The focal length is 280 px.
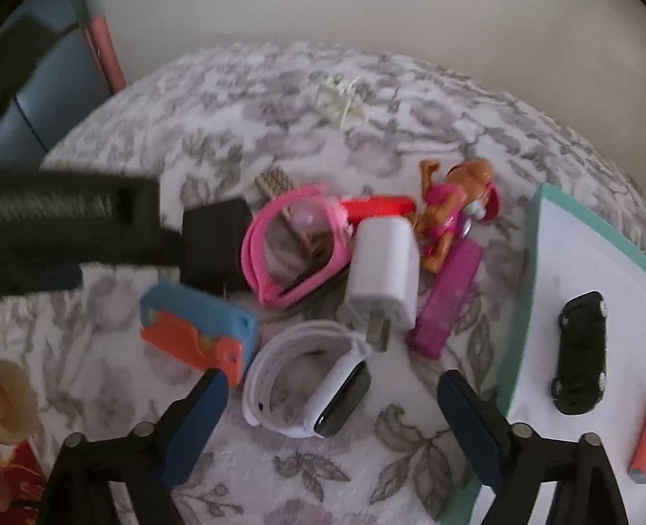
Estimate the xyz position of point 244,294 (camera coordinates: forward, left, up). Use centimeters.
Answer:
(15.7, 4.5, -1.8)

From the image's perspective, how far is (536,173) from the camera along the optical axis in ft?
0.66

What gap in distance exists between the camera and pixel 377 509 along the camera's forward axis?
93 mm

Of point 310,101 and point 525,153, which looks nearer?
point 525,153

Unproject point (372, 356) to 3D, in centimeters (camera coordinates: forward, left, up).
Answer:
(13.5, -2.5, -4.7)

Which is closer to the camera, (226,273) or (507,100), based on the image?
(226,273)

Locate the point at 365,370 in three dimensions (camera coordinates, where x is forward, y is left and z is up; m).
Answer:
(0.111, -0.018, -0.045)

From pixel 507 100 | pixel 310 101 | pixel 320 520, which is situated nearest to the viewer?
pixel 320 520

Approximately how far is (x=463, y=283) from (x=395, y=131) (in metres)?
0.16

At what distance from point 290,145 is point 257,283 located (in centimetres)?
14.2

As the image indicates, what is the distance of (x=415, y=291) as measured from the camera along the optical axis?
12.8 cm

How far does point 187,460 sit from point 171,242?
0.09 m

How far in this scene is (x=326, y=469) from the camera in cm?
10.6

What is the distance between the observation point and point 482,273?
0.15 m

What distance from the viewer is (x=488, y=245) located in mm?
166

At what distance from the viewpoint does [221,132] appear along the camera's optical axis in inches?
10.08

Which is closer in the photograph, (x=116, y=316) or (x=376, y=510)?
(x=376, y=510)

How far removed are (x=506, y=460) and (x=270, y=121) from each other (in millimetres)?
303

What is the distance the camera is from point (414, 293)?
127mm

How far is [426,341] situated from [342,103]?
0.672 ft

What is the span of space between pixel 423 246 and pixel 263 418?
0.13 m

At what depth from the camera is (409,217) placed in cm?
15.2

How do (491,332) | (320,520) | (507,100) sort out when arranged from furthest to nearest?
(507,100)
(491,332)
(320,520)
